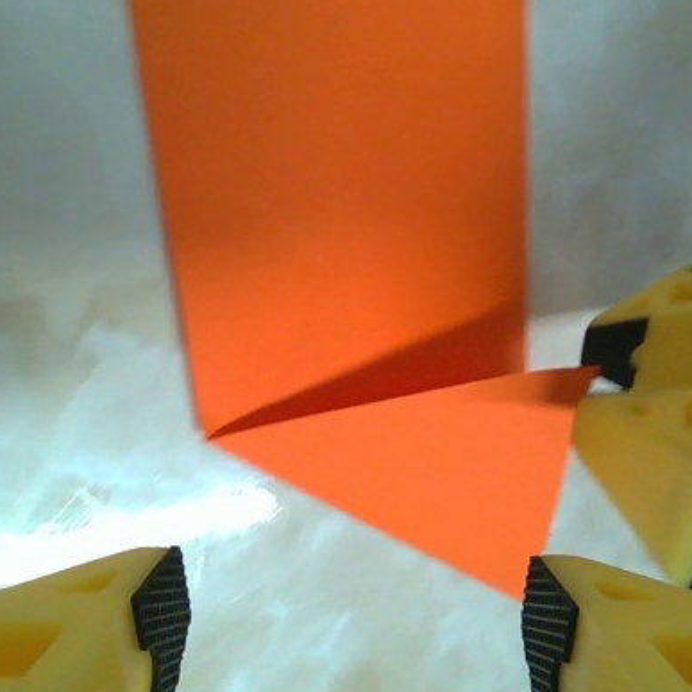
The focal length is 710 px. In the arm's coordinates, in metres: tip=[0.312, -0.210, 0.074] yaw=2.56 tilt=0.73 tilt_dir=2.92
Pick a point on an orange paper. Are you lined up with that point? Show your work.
Orange paper: at (333, 38)
Going straight down, the gripper lands at: (163, 452)
Error right in the picture ~ 0.039 m
Error up in the picture ~ 0.081 m
Picture right, in the arm's axes = (cos(yaw), sin(yaw)) = (cos(2.56), sin(2.56)) = (-0.836, 0.549)
Picture up, in the arm's axes = (-sin(yaw), cos(yaw)) = (-0.549, -0.836)
Move = error right * picture right + error up * picture up = 0.039 * (-0.836, 0.549) + 0.081 * (-0.549, -0.836) = (-0.077, -0.046) m
Goal = tip + move = (0.312, -0.210) + (-0.077, -0.046) = (0.235, -0.256) m
Distance to move = sqrt((-0.077)**2 + (-0.046)**2) = 0.090 m
Lined up (within 0.02 m)? 0.090 >= 0.02, so no
